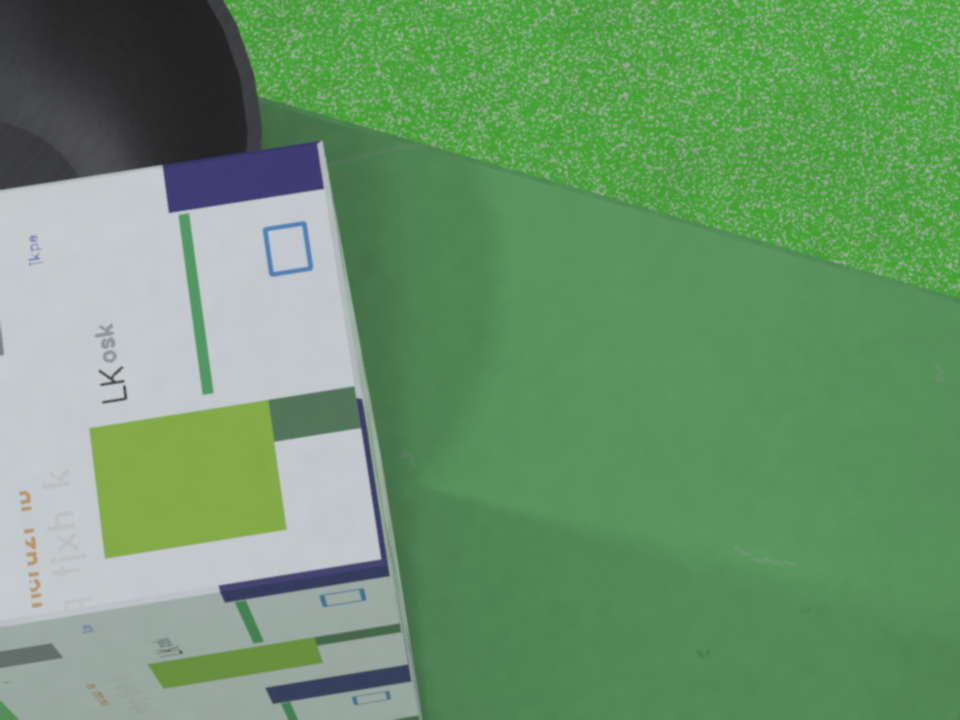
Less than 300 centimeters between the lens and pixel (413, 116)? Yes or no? yes
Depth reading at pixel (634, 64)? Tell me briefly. Somewhere near 148.5 centimeters.
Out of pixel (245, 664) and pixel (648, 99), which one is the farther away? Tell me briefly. Looks like pixel (648, 99).
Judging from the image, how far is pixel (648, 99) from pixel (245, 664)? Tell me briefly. approx 107.5 centimeters
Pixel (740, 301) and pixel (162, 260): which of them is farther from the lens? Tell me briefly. Pixel (740, 301) is further.
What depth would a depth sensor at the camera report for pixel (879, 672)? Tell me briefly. 56.5 centimeters.
